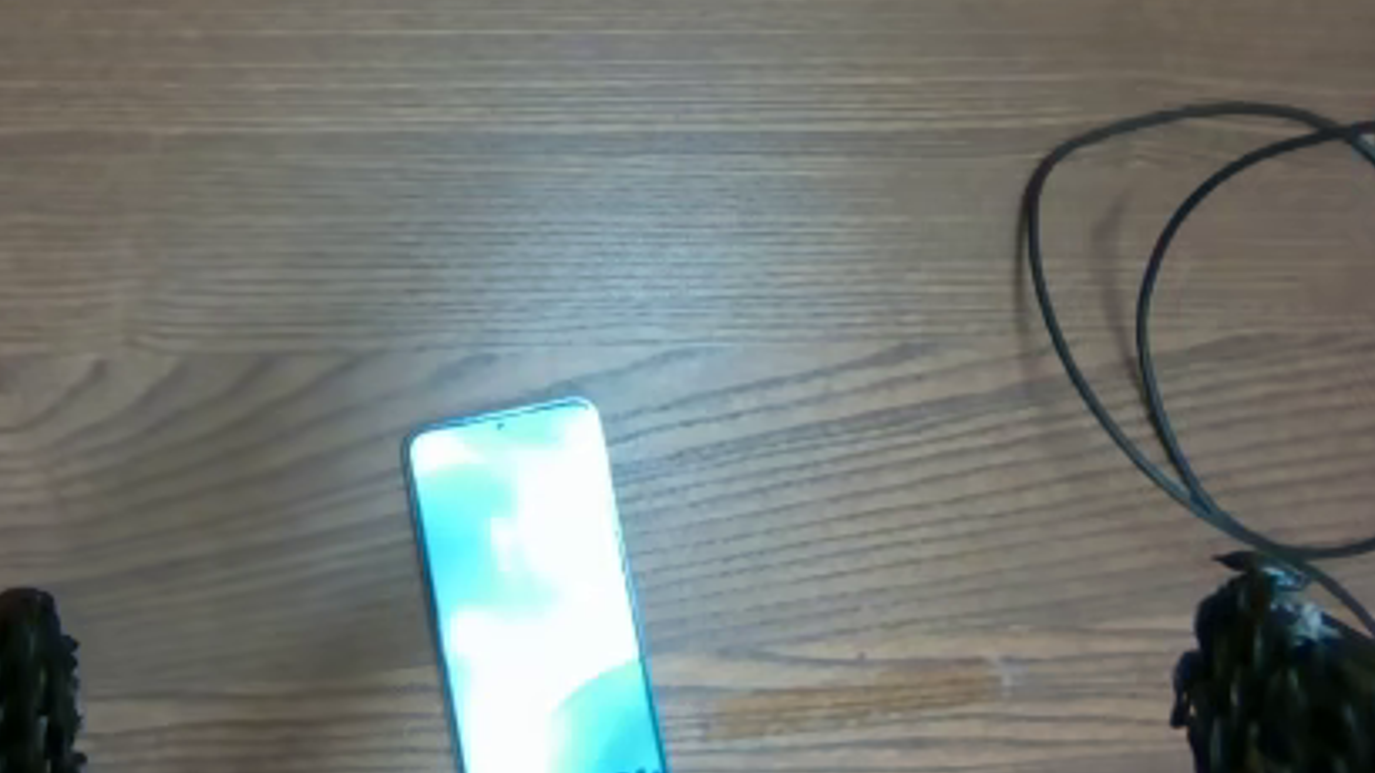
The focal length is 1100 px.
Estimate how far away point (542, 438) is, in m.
0.427
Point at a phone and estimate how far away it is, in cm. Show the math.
Location: (512, 475)
Endpoints: (437, 645), (632, 607)
Span in the image = √((632 − 437)² + (645 − 607)²) = 199 px
Real span ≈ 7.5 cm
Depth = focal length × real span ÷ span in the image = 1100 × 7.5 ÷ 199 = 41.5 cm
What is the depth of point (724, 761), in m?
0.422
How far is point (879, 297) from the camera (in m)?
0.470
